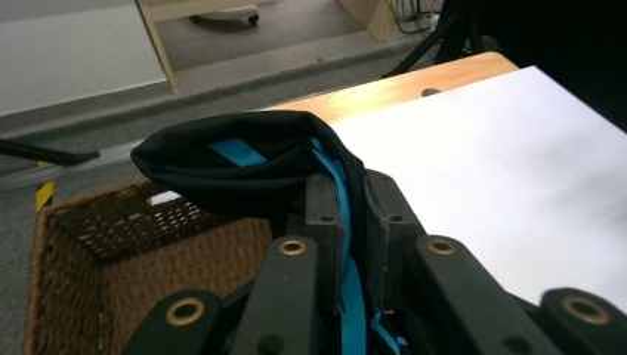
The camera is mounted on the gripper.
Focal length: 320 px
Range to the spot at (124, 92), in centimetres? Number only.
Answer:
139.2
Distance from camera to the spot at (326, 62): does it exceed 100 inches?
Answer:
no
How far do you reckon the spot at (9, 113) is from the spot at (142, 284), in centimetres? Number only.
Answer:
137.6
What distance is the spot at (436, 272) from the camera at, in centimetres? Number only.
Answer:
6.1
